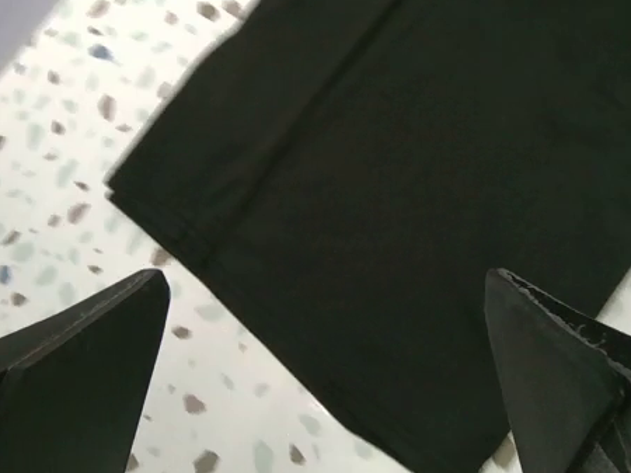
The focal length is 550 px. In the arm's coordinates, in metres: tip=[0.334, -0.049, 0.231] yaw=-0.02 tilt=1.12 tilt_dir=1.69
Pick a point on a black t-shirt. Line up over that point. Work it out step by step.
Black t-shirt: at (459, 115)
Spot straight below the gripper: (431, 312)
Error right in the image ≈ 0.023 m
Error up in the image ≈ 0.131 m
Image right, in the arm's axes = (cos(yaw), sin(yaw)) = (cos(-0.02), sin(-0.02)) = (1.000, -0.020)
Image up, in the arm's axes = (-sin(yaw), cos(yaw)) = (0.020, 1.000)
Move = error right × image right + error up × image up = 0.023 × (1.000, -0.020) + 0.131 × (0.020, 1.000) = (0.026, 0.131) m
Target = tip + move = (0.334, -0.049) + (0.026, 0.131) = (0.360, 0.082) m
Distance to move = √(0.026² + 0.131²) = 0.134 m
Lined up before the move (within 0.02 m)? 0.134 ≥ 0.02, so no
